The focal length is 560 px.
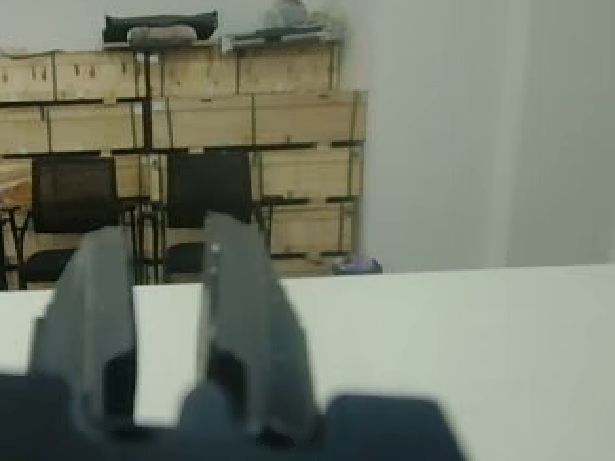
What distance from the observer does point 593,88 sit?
288.8 centimetres

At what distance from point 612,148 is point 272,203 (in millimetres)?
1511

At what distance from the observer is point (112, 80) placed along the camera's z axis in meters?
2.785

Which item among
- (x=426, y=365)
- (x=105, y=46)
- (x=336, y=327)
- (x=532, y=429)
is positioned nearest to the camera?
(x=532, y=429)

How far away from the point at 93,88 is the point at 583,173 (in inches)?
92.26

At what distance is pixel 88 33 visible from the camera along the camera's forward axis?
9.770 feet

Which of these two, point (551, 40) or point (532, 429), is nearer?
point (532, 429)

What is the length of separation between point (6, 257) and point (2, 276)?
16.9 centimetres

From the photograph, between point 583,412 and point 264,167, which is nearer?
point 583,412

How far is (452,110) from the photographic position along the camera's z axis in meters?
2.962

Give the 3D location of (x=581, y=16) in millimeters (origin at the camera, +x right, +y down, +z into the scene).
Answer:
(1128, -902, 2836)

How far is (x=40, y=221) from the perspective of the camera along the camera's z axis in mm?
2516

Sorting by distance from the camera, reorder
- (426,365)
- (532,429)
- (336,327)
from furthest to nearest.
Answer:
(336,327) → (426,365) → (532,429)

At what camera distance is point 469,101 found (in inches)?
116.13

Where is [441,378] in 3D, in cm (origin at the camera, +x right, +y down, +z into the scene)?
(9.9, 11.4, 45.7)

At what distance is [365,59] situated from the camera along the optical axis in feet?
9.846

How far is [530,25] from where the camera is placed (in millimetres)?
2850

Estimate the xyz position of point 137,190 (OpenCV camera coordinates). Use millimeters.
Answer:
(-881, -221, 2883)

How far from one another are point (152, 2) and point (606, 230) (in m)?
2.503

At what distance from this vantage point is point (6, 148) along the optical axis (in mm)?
2698

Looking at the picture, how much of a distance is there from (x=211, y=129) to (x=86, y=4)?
994mm

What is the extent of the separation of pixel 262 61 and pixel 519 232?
4.970 ft

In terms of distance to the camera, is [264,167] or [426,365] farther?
[264,167]
